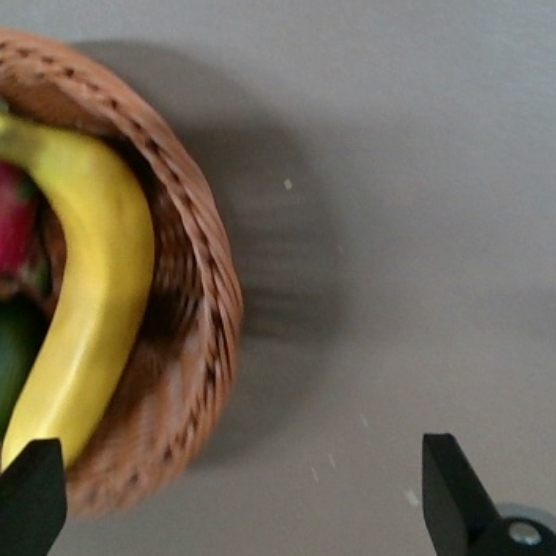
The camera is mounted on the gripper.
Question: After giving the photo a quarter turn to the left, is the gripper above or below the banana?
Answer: Above

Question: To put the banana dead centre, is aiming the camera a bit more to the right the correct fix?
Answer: No

